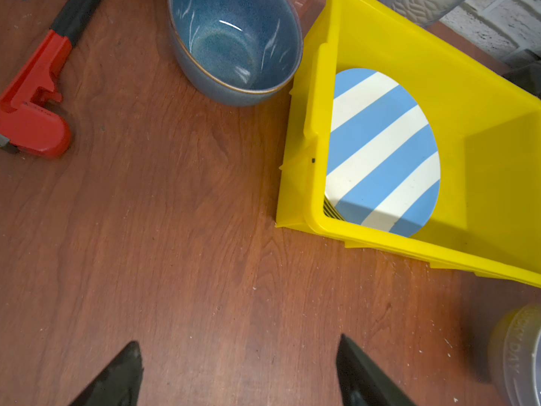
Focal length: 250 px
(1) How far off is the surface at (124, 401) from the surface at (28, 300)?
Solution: approximately 0.202 metres
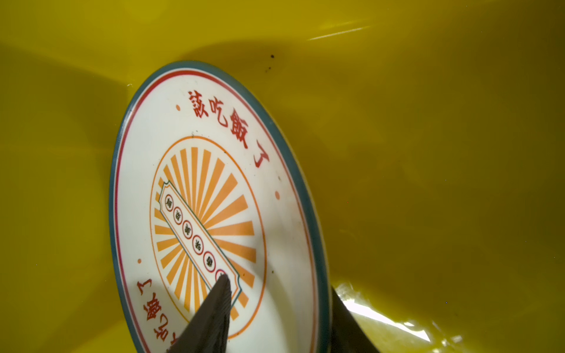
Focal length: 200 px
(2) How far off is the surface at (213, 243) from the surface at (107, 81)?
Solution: approximately 0.160 metres
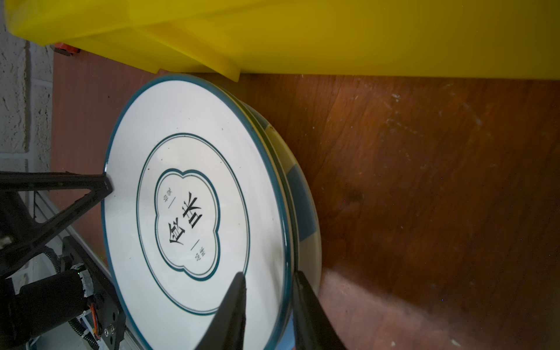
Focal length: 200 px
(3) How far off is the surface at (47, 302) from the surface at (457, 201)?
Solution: approximately 0.417 metres
